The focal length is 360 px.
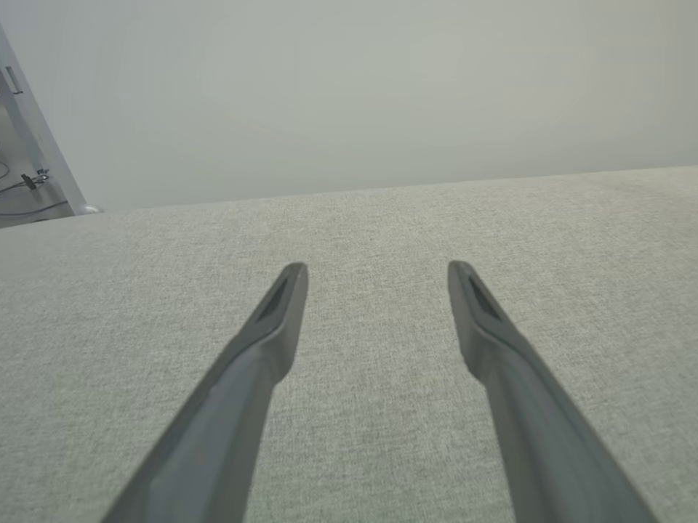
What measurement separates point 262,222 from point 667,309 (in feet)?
0.933

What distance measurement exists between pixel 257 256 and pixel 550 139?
530mm

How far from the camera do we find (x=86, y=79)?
1.516 ft

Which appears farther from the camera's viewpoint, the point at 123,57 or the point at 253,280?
the point at 123,57

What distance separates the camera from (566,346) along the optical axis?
0.588 ft

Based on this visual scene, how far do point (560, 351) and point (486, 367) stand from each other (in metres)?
0.128

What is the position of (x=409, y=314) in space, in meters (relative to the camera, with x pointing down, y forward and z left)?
(0.030, 0.201, -0.035)

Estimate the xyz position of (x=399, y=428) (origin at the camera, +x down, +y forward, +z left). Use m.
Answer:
(0.072, 0.153, -0.022)

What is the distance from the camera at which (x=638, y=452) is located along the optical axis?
0.139m

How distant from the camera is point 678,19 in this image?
44.6 centimetres

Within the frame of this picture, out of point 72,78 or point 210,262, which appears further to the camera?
point 72,78

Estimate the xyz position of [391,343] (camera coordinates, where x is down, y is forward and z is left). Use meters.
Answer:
(0.043, 0.187, -0.023)

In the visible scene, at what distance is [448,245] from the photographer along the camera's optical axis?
255 millimetres

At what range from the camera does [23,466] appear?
148 mm

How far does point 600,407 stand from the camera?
0.154 meters

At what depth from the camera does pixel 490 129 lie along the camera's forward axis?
53.4 centimetres

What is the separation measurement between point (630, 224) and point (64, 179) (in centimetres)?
73.6

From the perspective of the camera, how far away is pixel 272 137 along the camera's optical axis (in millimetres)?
526

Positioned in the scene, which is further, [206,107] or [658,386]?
[206,107]

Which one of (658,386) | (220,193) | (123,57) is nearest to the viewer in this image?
(658,386)

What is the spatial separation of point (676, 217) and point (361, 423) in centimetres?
31.5

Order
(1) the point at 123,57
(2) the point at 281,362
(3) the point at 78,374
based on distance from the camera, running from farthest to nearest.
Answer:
(1) the point at 123,57, (3) the point at 78,374, (2) the point at 281,362

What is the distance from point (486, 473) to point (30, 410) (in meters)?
0.207
